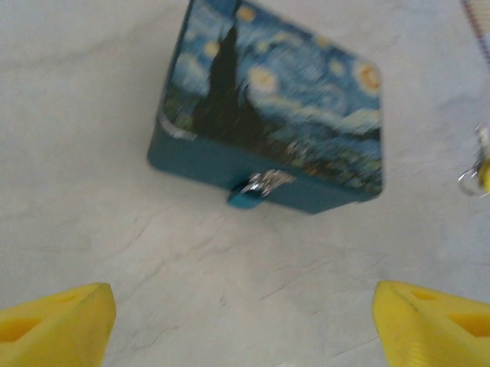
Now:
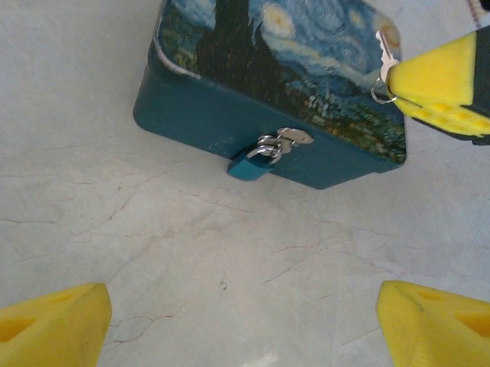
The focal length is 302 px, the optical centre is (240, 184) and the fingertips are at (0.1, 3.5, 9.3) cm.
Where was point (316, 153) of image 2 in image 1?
[301, 187]
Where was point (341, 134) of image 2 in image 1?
[319, 173]
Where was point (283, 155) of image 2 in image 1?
[272, 190]
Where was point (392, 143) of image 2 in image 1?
[368, 177]
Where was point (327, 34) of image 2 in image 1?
[308, 85]
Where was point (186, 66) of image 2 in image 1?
[185, 128]
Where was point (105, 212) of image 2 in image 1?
[124, 240]
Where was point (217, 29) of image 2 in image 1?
[210, 95]
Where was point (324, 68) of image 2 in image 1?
[303, 117]
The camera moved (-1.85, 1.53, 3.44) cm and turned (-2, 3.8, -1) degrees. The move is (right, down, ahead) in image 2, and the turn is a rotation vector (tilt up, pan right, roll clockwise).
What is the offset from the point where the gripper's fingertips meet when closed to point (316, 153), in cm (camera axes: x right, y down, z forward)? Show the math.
Same point in image 1: (301, 187)
Lens distortion: small
Without the rotation = (301, 187) rotated by (2, -3.8, 1) degrees = (280, 177)
Shift in x = 280 − 316 = -36 px
Pixels from centre = 280 − 240 = 40 px
Depth = (focal length × move right − pixels from centre × move ahead) / shift = (302 × (-1.85) − 40 × 3.44) / (-36) = (-558.7 − 137.6) / (-36) = -696.3 / (-36) = 19.3 cm
Right of the camera = (x − centre x) × depth / focal length = (316 − 240) × 19.3 / 302 = 4.9 cm
Down from the camera = (y − centre y) × depth / focal length = (153 − 184) × 19.3 / 302 = -2.0 cm
Offset = (right, down, depth) − fingertips = (4.9, -2.0, 19.3) − (0.1, 3.5, 9.3) = (4.8, -5.5, 10.0) cm
Between the fingers? no
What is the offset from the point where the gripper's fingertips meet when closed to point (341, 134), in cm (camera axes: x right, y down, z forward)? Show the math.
Same point in image 1: (319, 173)
Lens distortion: small
Without the rotation = (319, 173) rotated by (2, -3.8, 1) degrees = (298, 164)
Shift in x = 298 − 341 = -43 px
Pixels from centre = 298 − 240 = 58 px
Depth = (focal length × move right − pixels from centre × move ahead) / shift = (302 × (-1.85) − 58 × 3.44) / (-43) = (-558.7 − 199.52) / (-43) = -758.22 / (-43) = 17.6 cm
Right of the camera = (x − centre x) × depth / focal length = (341 − 240) × 17.6 / 302 = 5.9 cm
Down from the camera = (y − centre y) × depth / focal length = (134 − 184) × 17.6 / 302 = -2.9 cm
Offset = (right, down, depth) − fingertips = (5.9, -2.9, 17.6) − (0.1, 3.5, 9.3) = (5.8, -6.4, 8.3) cm
Between the fingers? no
